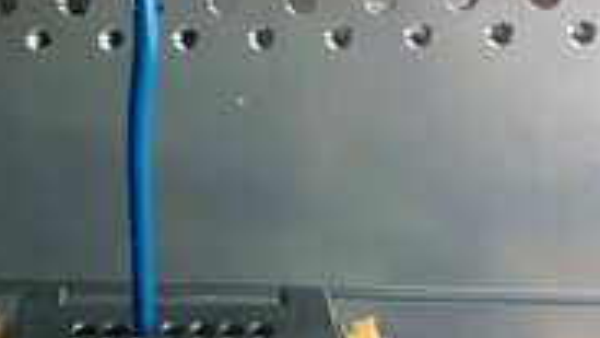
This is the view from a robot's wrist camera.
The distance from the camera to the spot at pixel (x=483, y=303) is 0.277 m.
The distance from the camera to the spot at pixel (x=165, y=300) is 0.274 m.
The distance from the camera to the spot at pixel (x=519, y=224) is 0.273 m.
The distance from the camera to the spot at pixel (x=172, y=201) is 0.270 m.
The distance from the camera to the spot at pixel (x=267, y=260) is 0.273 m.
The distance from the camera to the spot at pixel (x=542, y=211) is 0.273 m.
